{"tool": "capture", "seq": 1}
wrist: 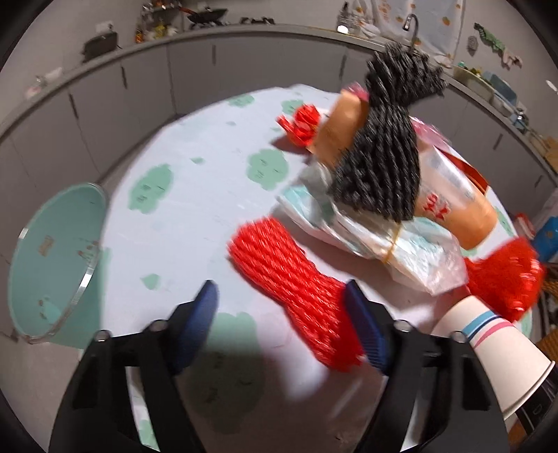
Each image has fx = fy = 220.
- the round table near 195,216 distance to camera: 15.8 centimetres
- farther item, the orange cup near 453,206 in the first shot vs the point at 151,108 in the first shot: the point at 151,108 in the first shot
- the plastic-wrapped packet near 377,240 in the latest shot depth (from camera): 12.0 centimetres
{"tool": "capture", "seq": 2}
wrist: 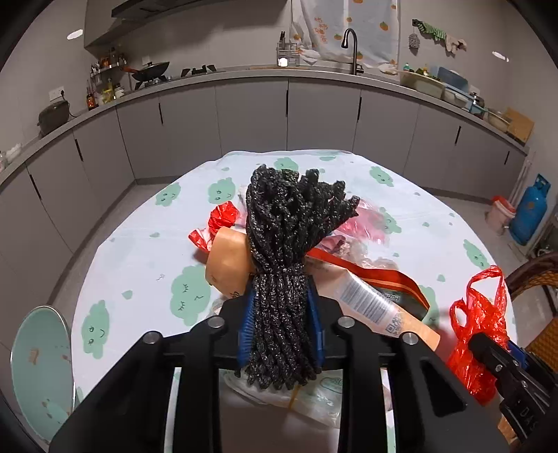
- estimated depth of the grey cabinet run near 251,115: 113.4 centimetres
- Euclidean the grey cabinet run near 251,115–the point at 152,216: 108.1 centimetres
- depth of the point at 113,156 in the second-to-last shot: 99.7 centimetres
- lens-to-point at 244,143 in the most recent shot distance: 126.2 centimetres
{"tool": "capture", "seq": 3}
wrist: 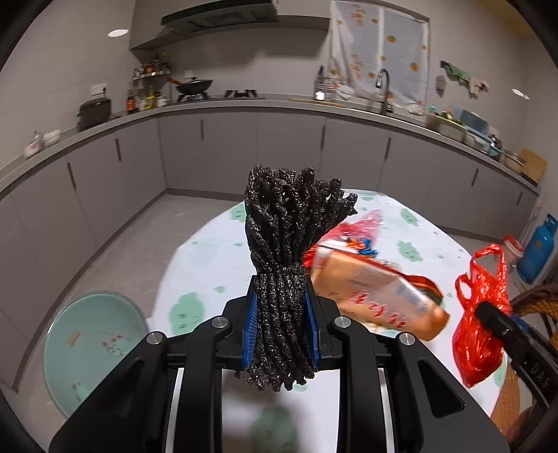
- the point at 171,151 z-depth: 143.4 centimetres
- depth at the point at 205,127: 130.2 centimetres
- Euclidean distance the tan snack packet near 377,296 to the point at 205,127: 147.8 centimetres
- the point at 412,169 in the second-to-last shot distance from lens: 128.5 centimetres
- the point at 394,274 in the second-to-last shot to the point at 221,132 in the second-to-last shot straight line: 133.5 centimetres
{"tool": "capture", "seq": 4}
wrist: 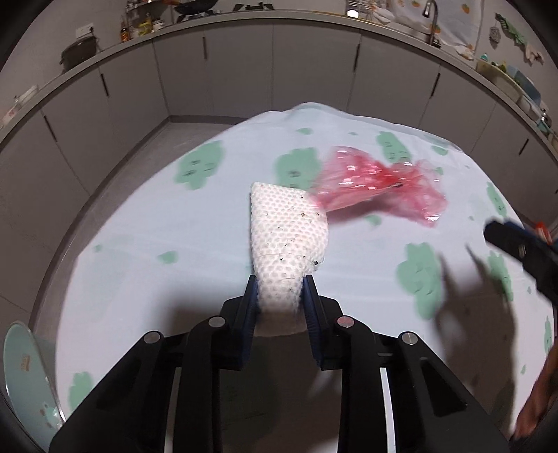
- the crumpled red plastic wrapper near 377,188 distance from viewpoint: 12.7 centimetres
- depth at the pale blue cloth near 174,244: 13.9 centimetres
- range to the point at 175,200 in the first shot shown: 16.6 centimetres
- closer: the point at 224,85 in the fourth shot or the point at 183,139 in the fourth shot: the point at 224,85 in the fourth shot
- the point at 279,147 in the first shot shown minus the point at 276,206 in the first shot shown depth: 5.9 centimetres
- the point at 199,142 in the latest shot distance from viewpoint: 119.9 centimetres
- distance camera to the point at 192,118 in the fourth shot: 128.7 centimetres
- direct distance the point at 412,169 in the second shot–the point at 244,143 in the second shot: 117.2 centimetres
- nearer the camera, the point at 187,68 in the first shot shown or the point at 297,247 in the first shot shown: the point at 297,247 in the first shot shown
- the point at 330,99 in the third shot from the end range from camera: 104.1 centimetres
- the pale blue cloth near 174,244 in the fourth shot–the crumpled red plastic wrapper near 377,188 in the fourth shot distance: 14.1 centimetres
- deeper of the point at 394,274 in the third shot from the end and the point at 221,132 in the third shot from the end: the point at 221,132 in the third shot from the end
